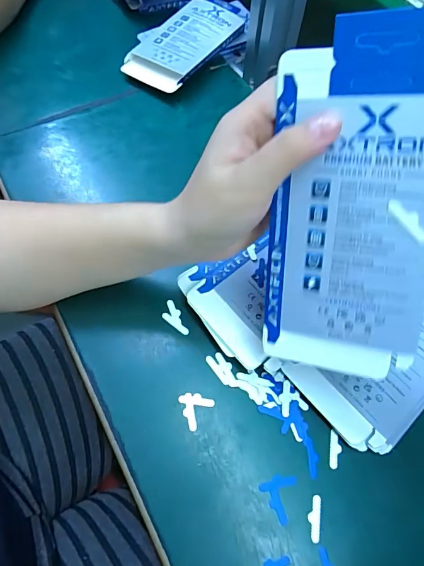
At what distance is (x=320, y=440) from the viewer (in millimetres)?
281

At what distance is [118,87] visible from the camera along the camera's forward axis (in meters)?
0.437

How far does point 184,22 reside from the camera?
0.454 meters

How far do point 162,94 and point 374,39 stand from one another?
1.003 feet

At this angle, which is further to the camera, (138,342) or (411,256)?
(138,342)

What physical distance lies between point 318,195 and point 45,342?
0.360 meters

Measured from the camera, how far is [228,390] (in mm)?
295

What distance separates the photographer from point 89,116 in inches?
16.48

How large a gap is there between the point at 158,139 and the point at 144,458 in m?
0.308

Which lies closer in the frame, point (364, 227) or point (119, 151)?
point (364, 227)

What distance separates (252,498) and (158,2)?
0.582 meters

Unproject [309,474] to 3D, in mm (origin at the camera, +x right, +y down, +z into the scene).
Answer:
(69, 133, 270)

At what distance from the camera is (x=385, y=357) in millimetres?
220

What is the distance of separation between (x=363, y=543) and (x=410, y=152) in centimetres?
24.9

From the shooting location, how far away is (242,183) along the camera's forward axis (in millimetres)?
194

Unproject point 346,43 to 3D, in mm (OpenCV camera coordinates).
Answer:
(65, -115, 174)

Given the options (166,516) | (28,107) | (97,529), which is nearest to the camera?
(166,516)

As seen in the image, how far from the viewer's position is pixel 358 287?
21.1cm

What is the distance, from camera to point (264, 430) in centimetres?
28.3

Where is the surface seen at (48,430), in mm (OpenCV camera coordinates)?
(-165, 148, 402)

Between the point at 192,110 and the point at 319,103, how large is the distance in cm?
27.8

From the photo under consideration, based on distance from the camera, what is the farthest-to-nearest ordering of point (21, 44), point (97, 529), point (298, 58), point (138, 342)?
1. point (21, 44)
2. point (97, 529)
3. point (138, 342)
4. point (298, 58)
